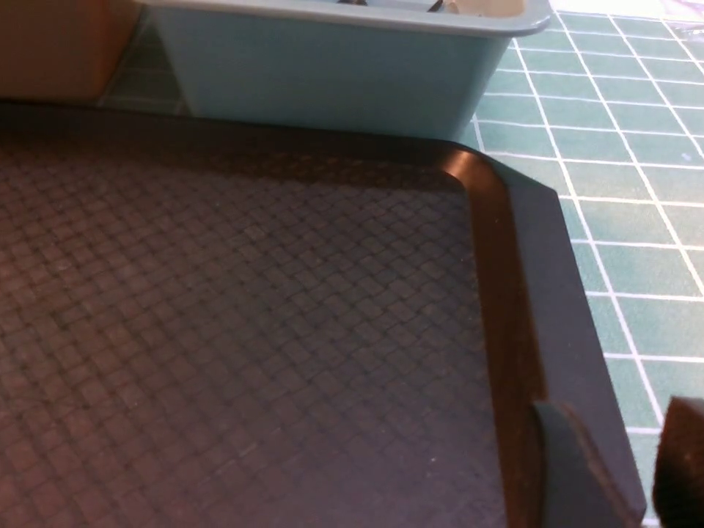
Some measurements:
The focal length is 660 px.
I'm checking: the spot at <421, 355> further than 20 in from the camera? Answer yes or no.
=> No.
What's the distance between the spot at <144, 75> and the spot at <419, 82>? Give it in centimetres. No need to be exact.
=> Approx. 19 cm.
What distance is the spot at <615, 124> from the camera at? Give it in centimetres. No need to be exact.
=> Approx. 44 cm.
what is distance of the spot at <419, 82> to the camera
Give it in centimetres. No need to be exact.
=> Approx. 36 cm.
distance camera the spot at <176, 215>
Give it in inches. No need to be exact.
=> Approx. 13 in.
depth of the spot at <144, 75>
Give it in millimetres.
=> Approx. 437 mm.
